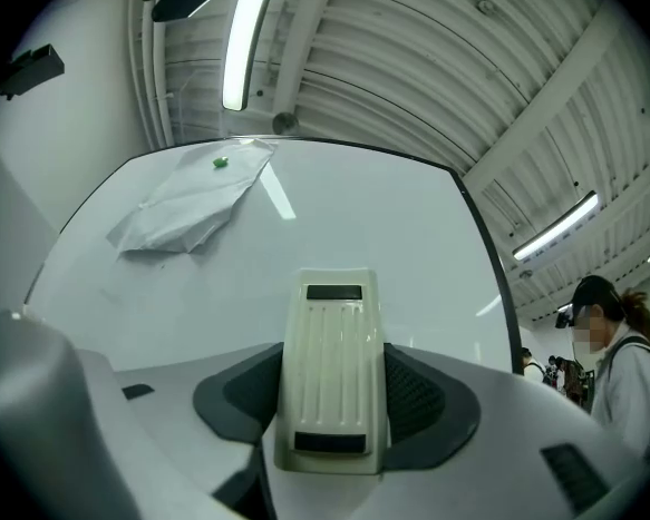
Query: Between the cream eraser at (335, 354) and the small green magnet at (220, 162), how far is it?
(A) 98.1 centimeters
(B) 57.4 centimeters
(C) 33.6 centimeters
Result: (C)
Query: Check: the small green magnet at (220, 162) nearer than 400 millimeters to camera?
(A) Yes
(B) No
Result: (A)
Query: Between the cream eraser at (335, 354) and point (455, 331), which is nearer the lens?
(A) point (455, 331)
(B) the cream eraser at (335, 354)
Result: (B)
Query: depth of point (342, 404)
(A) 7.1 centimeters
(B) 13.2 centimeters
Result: (A)
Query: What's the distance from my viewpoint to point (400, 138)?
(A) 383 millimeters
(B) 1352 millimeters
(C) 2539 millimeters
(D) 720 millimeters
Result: (B)
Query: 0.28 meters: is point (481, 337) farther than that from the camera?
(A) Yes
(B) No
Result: (B)
